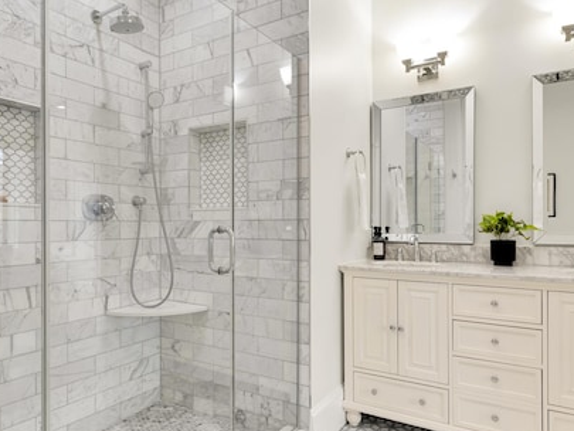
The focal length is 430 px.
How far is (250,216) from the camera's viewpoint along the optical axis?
6.98ft

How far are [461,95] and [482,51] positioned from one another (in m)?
0.28

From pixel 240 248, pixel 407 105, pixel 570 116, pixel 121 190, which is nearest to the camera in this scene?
pixel 121 190

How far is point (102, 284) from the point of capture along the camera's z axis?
1587 millimetres

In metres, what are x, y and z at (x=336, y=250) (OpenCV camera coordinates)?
(0.29, 0.21, 2.52)

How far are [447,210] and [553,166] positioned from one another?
23.8 inches

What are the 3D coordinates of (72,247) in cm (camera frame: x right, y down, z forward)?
(-74, 11, 145)

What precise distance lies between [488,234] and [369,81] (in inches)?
50.2

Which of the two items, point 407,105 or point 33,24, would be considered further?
point 407,105

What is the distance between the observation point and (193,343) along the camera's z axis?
189 cm

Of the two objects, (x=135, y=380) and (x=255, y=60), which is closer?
(x=135, y=380)

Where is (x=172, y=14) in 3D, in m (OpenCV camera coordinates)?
(-0.52, -0.91, 1.97)

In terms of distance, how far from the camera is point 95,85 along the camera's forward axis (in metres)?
1.57

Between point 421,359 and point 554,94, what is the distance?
1647 mm

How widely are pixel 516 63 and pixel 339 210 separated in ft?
4.41

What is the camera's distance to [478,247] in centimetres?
266

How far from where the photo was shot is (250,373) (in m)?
2.07

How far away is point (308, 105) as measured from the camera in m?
2.28

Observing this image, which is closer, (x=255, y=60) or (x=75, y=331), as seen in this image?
(x=75, y=331)

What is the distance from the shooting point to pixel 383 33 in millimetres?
2997

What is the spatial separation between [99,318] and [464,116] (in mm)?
2338

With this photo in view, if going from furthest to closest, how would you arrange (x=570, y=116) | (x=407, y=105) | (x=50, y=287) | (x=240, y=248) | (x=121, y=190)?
(x=407, y=105)
(x=570, y=116)
(x=240, y=248)
(x=121, y=190)
(x=50, y=287)

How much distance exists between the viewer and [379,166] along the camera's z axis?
9.70ft
